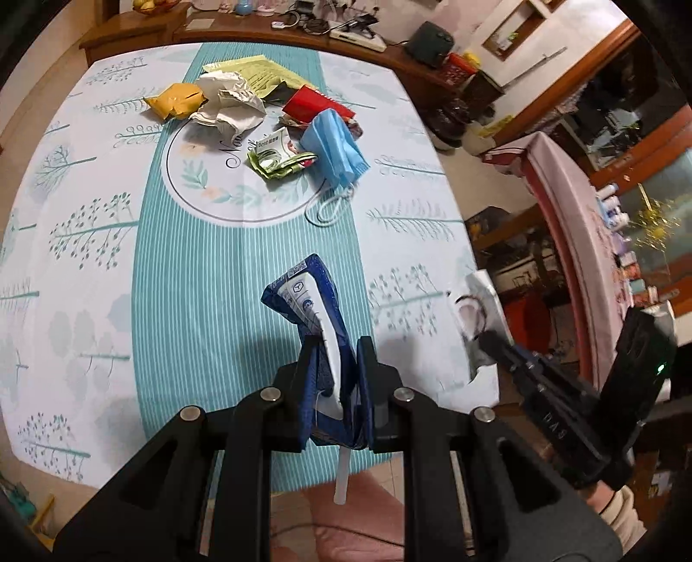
Q1. Tell me if the point at (235, 73) is nearer to the camera than 150 millimeters.
A) Yes B) No
A1. B) No

Q2. Tell me if the point at (558, 240) is nearer to the camera than 270 millimeters.
A) Yes B) No
A2. B) No

Q3. Tell me if the point at (163, 181) is nearer to the camera than 100 millimeters.
A) Yes B) No
A3. B) No

Q4. Tell me if the point at (549, 248) is nearer to the camera than 500 millimeters.
A) No B) Yes
A4. A) No

Q5. Tell me if the point at (125, 243) is nearer to the camera than 400 millimeters.
A) Yes B) No
A5. A) Yes

Q6. Tell me if the point at (278, 186) is nearer to the camera than 150 millimeters.
A) No B) Yes
A6. A) No

Q7. What distance is there between the point at (549, 248) and the point at (163, 181)?
A) 1450 millimeters B) 745 millimeters
A7. A) 1450 millimeters

